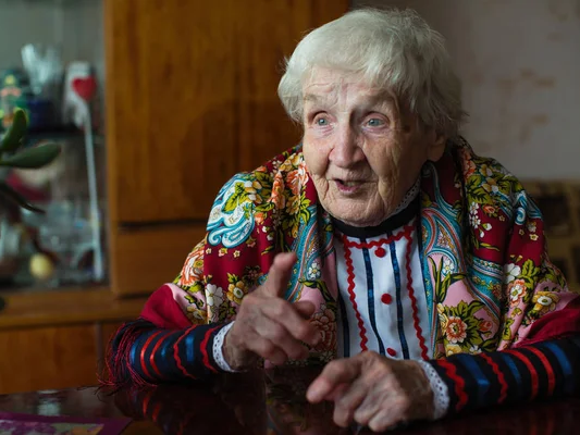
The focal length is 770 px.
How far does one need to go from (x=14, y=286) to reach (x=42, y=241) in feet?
0.59

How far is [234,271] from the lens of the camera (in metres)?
1.38

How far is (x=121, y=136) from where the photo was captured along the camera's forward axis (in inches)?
90.5

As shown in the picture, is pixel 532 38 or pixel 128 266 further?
pixel 532 38

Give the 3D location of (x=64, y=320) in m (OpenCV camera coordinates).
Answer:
(-0.67, 0.31, 2.28)

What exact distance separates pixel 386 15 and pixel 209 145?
3.42ft

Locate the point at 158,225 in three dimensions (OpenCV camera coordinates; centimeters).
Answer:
(-41, 3, 237)

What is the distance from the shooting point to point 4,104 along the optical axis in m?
2.43

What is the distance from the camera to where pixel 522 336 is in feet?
4.29

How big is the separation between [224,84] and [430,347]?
1.23 metres

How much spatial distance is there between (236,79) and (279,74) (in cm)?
13

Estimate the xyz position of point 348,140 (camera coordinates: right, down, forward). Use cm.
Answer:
(10, -13, 134)

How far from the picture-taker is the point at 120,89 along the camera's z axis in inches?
90.0

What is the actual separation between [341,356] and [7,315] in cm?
124

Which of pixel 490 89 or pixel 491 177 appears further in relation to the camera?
pixel 490 89

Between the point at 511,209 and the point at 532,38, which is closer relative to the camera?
the point at 511,209

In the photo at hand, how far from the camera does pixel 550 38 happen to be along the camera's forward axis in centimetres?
310

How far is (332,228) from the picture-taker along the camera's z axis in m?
1.45

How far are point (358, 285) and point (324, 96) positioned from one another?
1.17 feet

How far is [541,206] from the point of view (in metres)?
2.37

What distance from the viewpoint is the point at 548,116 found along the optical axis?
3.14 m

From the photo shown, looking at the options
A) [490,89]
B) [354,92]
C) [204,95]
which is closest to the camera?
[354,92]

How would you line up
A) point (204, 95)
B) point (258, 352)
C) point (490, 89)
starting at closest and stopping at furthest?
point (258, 352) < point (204, 95) < point (490, 89)
